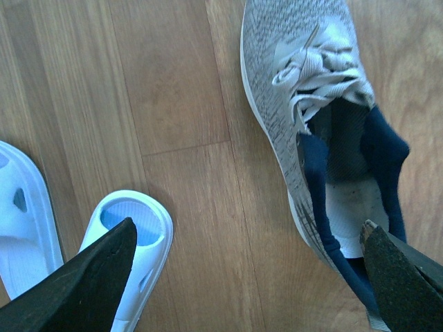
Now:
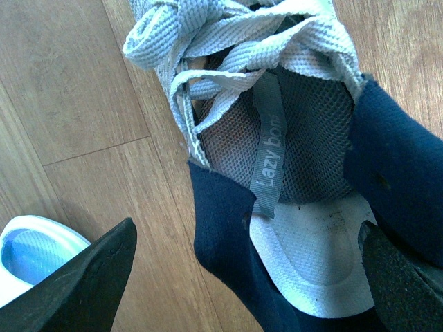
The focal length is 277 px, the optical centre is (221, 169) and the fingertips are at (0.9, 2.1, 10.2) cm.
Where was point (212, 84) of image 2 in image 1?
[308, 102]
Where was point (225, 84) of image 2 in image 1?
[316, 102]
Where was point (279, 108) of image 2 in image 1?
[329, 123]
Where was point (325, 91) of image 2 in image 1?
[359, 112]
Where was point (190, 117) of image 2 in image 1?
[301, 114]
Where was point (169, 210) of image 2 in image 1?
[234, 195]
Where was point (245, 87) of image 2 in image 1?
[323, 105]
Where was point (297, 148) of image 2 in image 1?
[337, 147]
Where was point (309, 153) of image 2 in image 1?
[344, 149]
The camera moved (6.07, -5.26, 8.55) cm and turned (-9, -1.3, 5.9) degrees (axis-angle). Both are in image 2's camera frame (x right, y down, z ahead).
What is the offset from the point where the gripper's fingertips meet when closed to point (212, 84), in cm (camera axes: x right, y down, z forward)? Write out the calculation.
Match in image 1: (308, 102)
Lens distortion: small
Without the rotation = (308, 102) rotated by (9, 1.3, -5.9) degrees = (310, 43)
Parallax in x = 310 - 212 = 98 px
Pixels from centre = 310 - 221 = 89 px
Depth = (focal length * move right - pixels from centre * move ahead) / parallax = (277 * 6.07 - 89 * 8.55) / 98 = (1681.39 - 760.95) / 98 = 920.44 / 98 = 9.4 cm
Right of the camera = (x - centre x) * depth / focal length = (212 - 221) * 9.4 / 277 = -0.3 cm
Down from the camera = (y - centre y) * depth / focal length = (84 - 169) * 9.4 / 277 = -2.9 cm
Offset = (right, down, depth) - fingertips = (-0.3, -2.9, 9.4) - (0.9, 2.1, 10.2) = (-1.2, -5.0, -0.8) cm
Between the fingers? no
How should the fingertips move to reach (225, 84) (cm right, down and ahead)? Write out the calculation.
Match in image 1: (316, 102)
Lens distortion: small
Without the rotation = (316, 102) rotated by (9, 1.3, -5.9) degrees = (318, 42)
Parallax in x = 318 - 225 = 93 px
Pixels from centre = 318 - 221 = 97 px
Depth = (focal length * move right - pixels from centre * move ahead) / parallax = (277 * 6.07 - 97 * 8.55) / 93 = (1681.39 - 829.35) / 93 = 852.04 / 93 = 9.2 cm
Right of the camera = (x - centre x) * depth / focal length = (225 - 221) * 9.2 / 277 = 0.1 cm
Down from the camera = (y - centre y) * depth / focal length = (84 - 169) * 9.2 / 277 = -2.8 cm
Offset = (right, down, depth) - fingertips = (0.1, -2.8, 9.2) - (0.9, 2.1, 10.2) = (-0.8, -4.9, -1.0) cm
Between the fingers? no
